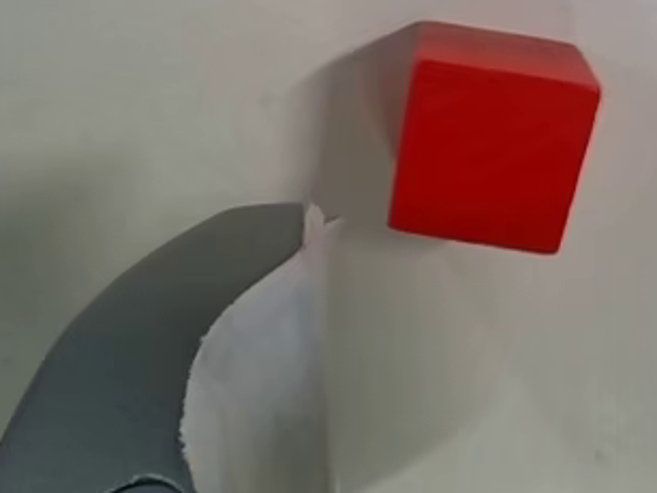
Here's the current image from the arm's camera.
(1) So is the spot at pixel (274, 112) further from the camera than 10 cm, would you say?
Solution: yes
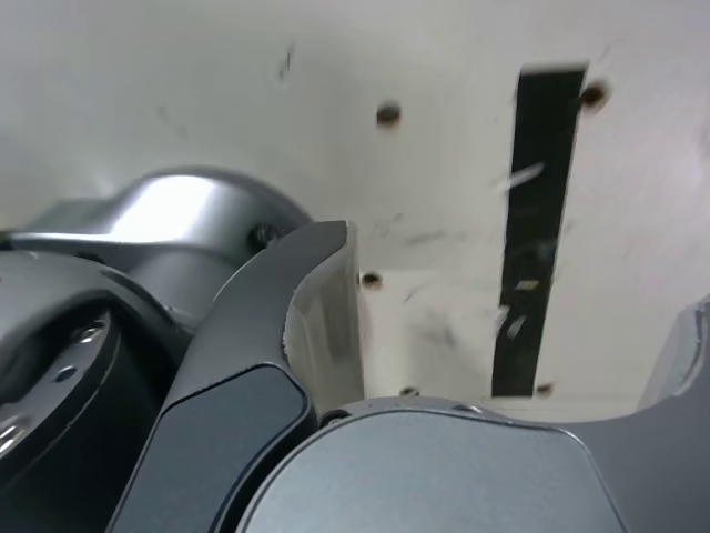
(2) So is the spot at pixel (622, 312) further from the camera than 34 cm, would you say?
Solution: no
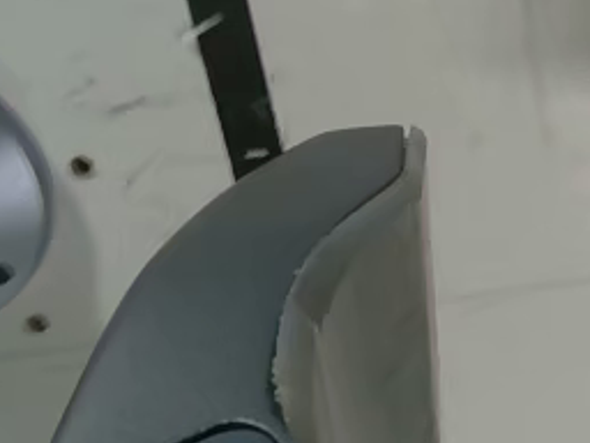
(3) So is the spot at pixel (176, 88) further from the camera than 70 cm, would you say?
Solution: no
